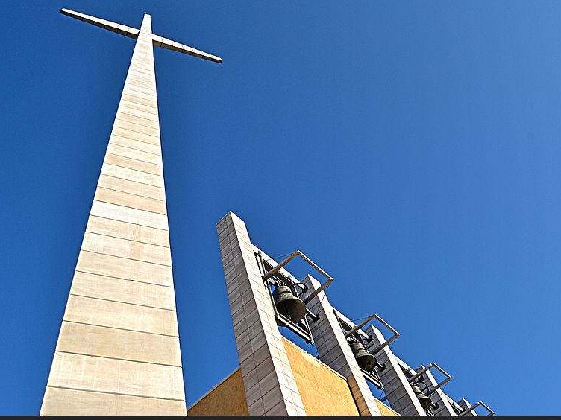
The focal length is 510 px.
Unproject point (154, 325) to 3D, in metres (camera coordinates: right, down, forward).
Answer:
(-1.83, 1.67, 7.24)

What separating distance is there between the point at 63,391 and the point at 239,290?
14.7 meters

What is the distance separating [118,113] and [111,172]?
8.77 ft

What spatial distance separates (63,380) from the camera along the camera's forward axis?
6.03 metres

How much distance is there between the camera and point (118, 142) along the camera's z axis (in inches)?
432

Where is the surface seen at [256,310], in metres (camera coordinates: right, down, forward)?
(-0.91, 3.74, 18.81)

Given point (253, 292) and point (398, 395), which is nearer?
point (253, 292)

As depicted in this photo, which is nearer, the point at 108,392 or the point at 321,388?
the point at 108,392

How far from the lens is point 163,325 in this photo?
24.1ft

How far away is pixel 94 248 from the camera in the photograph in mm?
8096

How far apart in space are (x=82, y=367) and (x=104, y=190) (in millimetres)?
4031

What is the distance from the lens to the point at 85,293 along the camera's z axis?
23.9 ft

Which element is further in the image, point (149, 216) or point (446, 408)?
point (446, 408)

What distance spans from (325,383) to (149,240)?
1370 cm

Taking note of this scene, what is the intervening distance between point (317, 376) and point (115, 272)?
14.0 meters

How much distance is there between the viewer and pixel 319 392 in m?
18.9

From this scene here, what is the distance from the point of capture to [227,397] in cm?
1743

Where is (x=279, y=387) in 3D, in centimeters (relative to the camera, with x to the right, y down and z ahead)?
(-4, 533, 1508)

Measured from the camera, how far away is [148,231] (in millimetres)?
8951

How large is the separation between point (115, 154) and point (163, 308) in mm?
4325

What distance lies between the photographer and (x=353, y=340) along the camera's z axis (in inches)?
1182
